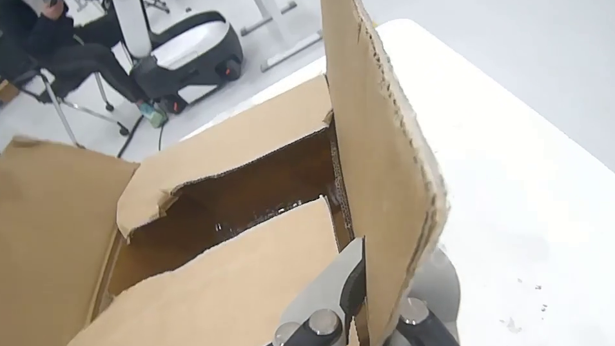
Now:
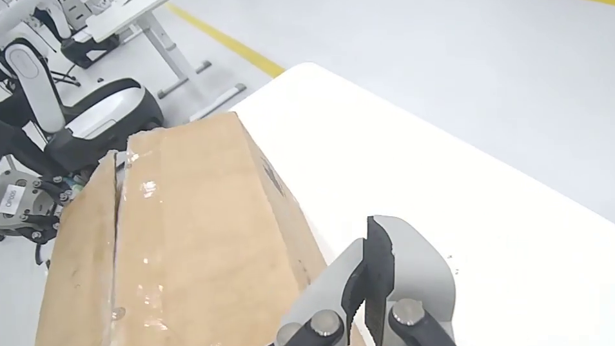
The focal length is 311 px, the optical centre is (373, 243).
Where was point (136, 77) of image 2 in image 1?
[222, 11]
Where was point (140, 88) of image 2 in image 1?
[225, 23]
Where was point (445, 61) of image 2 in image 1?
[551, 34]
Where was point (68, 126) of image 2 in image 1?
[154, 53]
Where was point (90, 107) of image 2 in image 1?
[176, 36]
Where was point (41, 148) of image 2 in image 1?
[127, 71]
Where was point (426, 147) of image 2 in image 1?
[534, 146]
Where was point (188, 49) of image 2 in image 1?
out of view
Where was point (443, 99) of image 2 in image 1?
[540, 78]
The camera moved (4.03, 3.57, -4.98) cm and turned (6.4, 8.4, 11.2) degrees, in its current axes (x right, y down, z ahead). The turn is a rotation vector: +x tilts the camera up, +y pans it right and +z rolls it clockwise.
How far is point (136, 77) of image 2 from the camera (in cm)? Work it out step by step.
Same point in image 1: (222, 11)
Lens distortion: too large to triangulate
Depth by eye ≈ 247.9 cm
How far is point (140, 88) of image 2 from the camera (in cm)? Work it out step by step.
Same point in image 1: (225, 23)
Lens distortion: too large to triangulate
Depth by eye ≈ 173.9 cm
